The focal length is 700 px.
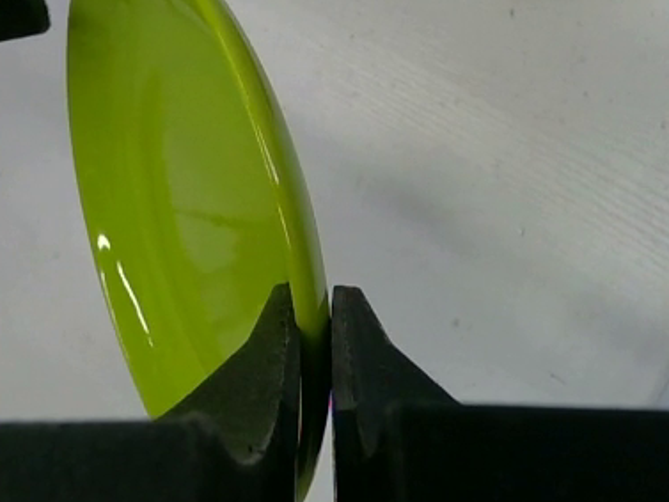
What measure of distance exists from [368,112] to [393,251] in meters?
0.088

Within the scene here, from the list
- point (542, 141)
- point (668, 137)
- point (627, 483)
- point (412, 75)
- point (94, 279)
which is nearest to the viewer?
point (627, 483)

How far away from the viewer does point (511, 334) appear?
0.395 metres

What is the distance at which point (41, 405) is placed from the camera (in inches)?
20.51

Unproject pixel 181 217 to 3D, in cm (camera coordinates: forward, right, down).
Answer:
(20.3, -4.5, -1.0)

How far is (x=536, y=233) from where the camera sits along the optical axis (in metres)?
0.393

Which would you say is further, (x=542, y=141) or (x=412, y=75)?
(x=412, y=75)

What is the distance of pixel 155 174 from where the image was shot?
0.680ft

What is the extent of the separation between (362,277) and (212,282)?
0.236 meters

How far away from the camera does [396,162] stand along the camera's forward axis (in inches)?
16.72

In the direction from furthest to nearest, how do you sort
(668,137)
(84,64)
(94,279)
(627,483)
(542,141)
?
(94,279) > (542,141) > (668,137) > (84,64) > (627,483)

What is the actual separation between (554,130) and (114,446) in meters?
0.388

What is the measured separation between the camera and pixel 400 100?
0.425 m

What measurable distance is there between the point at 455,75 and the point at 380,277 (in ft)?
0.425

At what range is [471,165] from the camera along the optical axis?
40.7 centimetres

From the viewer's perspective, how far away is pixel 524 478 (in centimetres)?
3.4

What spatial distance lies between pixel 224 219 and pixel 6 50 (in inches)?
18.47

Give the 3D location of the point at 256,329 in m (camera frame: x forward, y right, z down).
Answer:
(0.116, -0.013, 0.013)

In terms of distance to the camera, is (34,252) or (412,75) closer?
(412,75)

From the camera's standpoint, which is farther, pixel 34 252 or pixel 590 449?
pixel 34 252

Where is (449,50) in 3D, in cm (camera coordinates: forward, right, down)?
(41.4, 7.0, -12.1)

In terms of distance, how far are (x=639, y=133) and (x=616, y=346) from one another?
114 millimetres

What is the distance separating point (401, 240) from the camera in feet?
1.385
